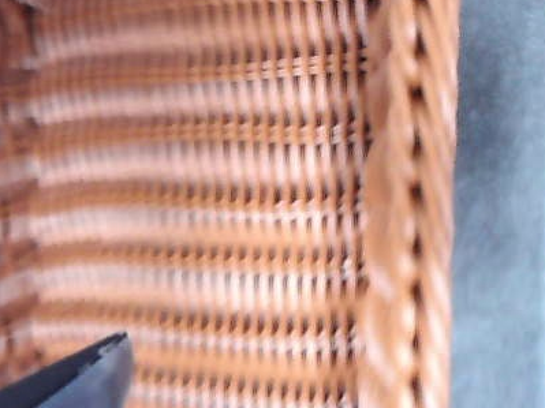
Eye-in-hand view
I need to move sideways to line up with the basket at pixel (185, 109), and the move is 5.9 cm to the left.
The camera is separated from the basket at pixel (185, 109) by 21.4 cm.
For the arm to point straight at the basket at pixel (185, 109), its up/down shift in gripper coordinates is 3.5 cm up.
